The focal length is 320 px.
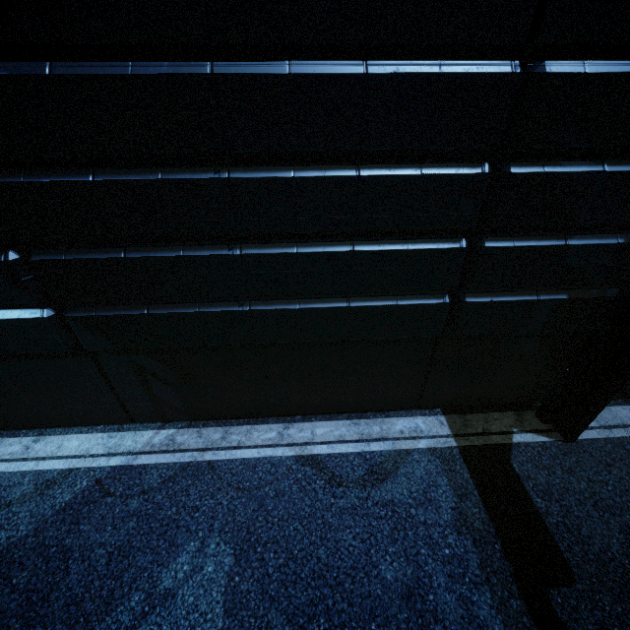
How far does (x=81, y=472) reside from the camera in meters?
5.82

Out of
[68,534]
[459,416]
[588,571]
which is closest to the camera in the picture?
[588,571]

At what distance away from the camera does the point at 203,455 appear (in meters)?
6.08

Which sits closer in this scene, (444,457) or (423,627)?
(423,627)

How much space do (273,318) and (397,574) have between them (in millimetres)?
4191

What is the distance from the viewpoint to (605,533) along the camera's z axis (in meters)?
5.03

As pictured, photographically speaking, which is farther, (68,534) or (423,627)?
(68,534)

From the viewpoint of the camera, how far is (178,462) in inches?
235

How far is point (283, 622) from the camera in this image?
4219mm

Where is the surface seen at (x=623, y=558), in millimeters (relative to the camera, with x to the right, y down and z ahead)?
(4665, 3683, 4762)

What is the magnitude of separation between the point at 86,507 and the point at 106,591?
4.69 ft

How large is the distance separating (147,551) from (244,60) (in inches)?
266

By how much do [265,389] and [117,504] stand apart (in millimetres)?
3093

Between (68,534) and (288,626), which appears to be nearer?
(288,626)

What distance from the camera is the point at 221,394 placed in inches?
244

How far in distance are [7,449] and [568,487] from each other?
10561 millimetres

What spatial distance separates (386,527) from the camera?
511cm

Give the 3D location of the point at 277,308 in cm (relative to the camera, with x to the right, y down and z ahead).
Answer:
(-57, -10, 475)

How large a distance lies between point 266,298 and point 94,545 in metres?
4.70

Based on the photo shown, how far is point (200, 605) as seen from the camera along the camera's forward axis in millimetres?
4355

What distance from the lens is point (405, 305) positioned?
4855 mm

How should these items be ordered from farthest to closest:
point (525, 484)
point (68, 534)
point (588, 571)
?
point (525, 484), point (68, 534), point (588, 571)

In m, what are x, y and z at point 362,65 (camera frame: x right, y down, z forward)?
(0.47, -2.46, 3.10)
